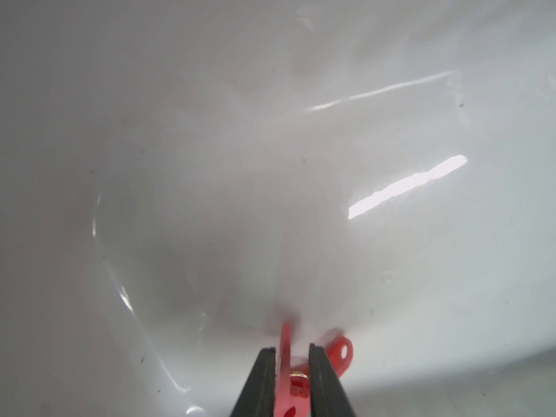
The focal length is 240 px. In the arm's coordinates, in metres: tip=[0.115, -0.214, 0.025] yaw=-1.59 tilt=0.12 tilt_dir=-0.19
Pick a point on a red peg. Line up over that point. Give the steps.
Red peg: pixel (294, 394)
Spot straight below the gripper: (273, 321)
Gap right in the image ≈ 0.007 m
Gap up in the image ≈ -0.018 m
Image right, in the arm's axes = (cos(yaw), sin(yaw)) = (cos(-1.59), sin(-1.59)) = (-0.019, -1.000)
Image up, in the arm's axes = (-sin(yaw), cos(yaw)) = (1.000, -0.019)
Move = gap right · image right + gap up · image up = 0.007 · (-0.019, -1.000) + (-0.018) · (1.000, -0.019) = (-0.018, -0.007) m
Goal = tip + move = (0.115, -0.214) + (-0.018, -0.007) = (0.097, -0.221) m
Length of the move = √((-0.018)² + (-0.007)²) = 0.019 m
Already lined up (within 0.02 m)? 0.019 < 0.02, so yes
